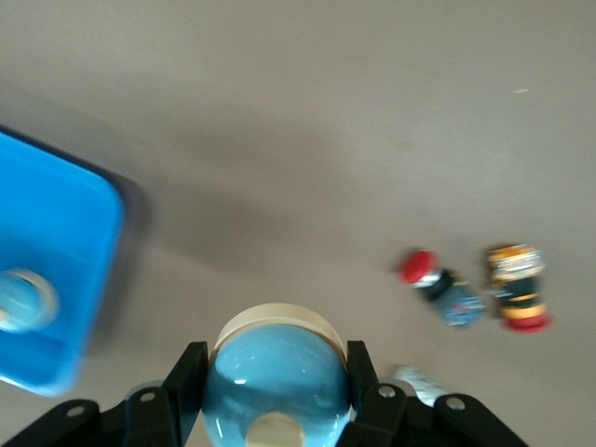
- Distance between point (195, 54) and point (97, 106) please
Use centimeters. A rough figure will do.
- They're about 11cm apart.
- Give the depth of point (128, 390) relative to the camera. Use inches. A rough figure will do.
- Maybe 17in.
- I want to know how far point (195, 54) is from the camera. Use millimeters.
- Looks like 329mm.
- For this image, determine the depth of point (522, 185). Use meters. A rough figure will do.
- Around 0.33m.
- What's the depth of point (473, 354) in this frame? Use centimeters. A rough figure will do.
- Its depth is about 38cm.
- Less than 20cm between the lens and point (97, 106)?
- no
